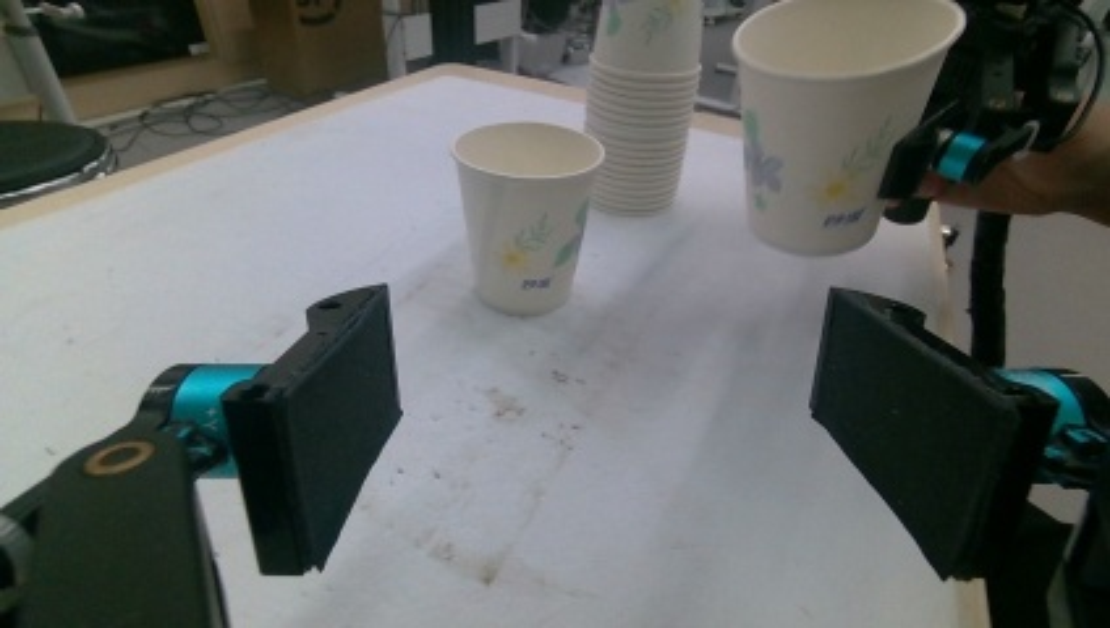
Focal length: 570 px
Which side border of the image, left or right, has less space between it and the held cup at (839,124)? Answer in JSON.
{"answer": "right"}

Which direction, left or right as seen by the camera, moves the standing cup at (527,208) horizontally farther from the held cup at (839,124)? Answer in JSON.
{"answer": "left"}

